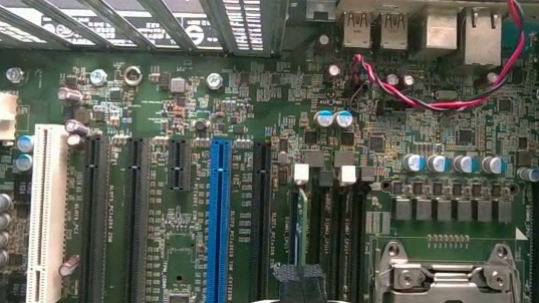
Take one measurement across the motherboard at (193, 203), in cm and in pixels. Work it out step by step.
Physical span ≈ 26.9 cm
Opposite edges: (9, 208), (532, 196)
Apparent span = √((532 - 9)² + (208 - 196)²) = 523 px
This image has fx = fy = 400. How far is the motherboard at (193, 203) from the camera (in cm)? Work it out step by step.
Depth = focal length × physical span / apparent span = 400 × 26.9 / 523 = 20.6 cm
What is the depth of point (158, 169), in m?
0.20
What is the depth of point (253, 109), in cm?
20.3
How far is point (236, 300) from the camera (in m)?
0.20
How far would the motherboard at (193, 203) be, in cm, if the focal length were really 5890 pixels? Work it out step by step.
Depth = focal length × physical span / apparent span = 5890 × 26.9 / 523 = 302.9 cm
